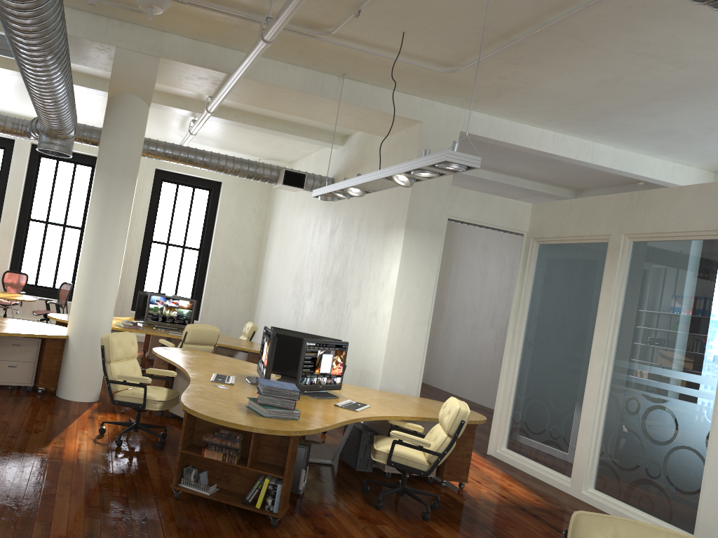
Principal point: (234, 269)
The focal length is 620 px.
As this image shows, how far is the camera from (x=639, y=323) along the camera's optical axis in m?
6.52

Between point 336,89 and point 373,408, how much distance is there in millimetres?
3962

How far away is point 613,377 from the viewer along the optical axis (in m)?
6.72

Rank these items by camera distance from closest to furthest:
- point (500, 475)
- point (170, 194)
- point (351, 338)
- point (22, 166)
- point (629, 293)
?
point (629, 293)
point (500, 475)
point (351, 338)
point (22, 166)
point (170, 194)

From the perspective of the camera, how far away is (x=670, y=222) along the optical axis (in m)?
6.28

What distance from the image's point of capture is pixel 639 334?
6.51 meters

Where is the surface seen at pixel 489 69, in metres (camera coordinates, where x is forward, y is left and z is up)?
(6.71, -2.75, 2.16)

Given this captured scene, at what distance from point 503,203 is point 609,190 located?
156 inches

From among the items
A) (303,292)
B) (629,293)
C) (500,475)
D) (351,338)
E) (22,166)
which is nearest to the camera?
(629,293)

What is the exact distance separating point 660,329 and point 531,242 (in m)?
2.24

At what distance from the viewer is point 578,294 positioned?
7409 millimetres

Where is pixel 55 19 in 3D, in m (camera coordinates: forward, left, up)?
(4.78, 1.38, 1.92)

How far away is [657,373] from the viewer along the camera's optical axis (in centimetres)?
623

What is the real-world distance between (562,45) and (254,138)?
6476 mm

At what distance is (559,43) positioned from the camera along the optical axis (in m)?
5.84

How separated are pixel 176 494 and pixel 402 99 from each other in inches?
221

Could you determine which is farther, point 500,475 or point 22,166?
point 22,166

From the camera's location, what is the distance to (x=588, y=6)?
502cm

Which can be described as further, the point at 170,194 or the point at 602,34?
the point at 170,194

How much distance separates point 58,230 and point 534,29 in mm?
16864

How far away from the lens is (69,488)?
4.60m

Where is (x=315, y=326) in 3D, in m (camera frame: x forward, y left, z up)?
(10.39, -1.36, -0.96)

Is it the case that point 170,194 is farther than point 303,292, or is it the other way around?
point 170,194
